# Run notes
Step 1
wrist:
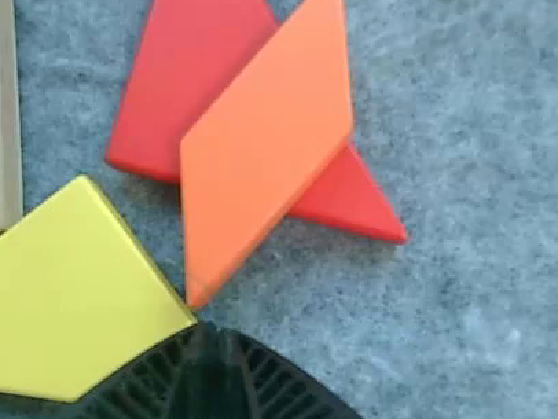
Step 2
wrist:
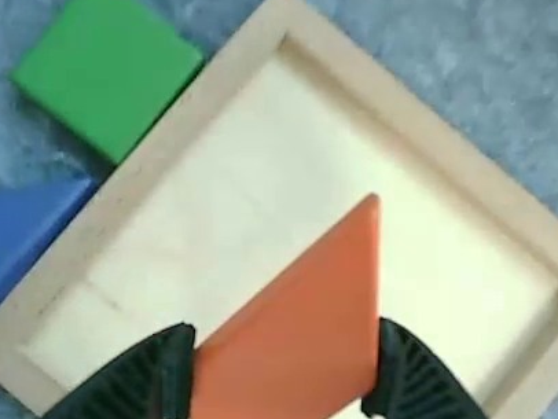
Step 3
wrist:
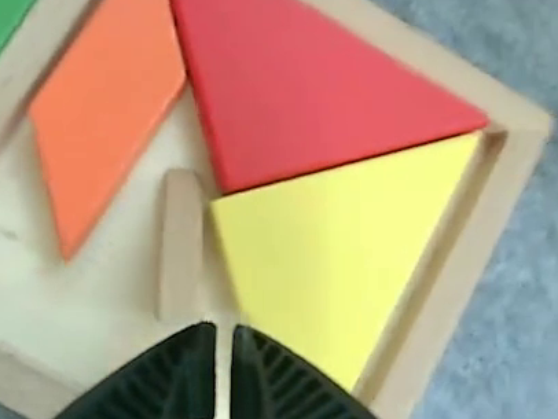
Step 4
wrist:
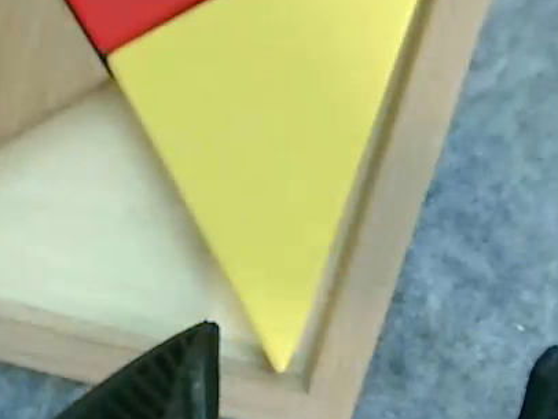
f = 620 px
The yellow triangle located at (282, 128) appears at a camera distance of 0.114 m.
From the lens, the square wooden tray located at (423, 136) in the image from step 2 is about 0.161 m away.
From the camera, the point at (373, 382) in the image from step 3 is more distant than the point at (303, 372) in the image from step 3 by 0.041 m.
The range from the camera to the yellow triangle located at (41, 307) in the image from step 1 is 0.131 m.
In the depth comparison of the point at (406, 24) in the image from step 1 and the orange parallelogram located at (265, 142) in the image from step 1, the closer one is the orange parallelogram located at (265, 142) in the image from step 1.
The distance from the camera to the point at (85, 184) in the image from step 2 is 0.153 m.
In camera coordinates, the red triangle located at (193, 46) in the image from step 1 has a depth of 0.139 m.
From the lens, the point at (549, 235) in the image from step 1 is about 0.137 m away.
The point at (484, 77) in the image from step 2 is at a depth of 0.173 m.
